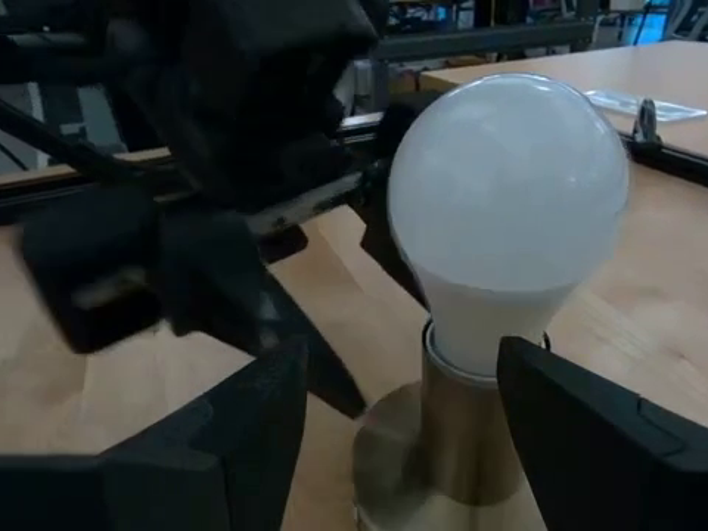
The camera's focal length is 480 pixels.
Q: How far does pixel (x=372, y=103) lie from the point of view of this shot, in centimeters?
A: 243.2 cm.
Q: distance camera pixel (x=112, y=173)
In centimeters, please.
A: 46.2 cm.
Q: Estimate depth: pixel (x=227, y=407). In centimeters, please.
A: 7.0 cm.
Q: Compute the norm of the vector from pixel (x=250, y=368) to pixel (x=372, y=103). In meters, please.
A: 2.491 m.
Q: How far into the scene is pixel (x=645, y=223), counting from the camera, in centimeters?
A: 37.8 cm.
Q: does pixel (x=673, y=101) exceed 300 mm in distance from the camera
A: Yes.
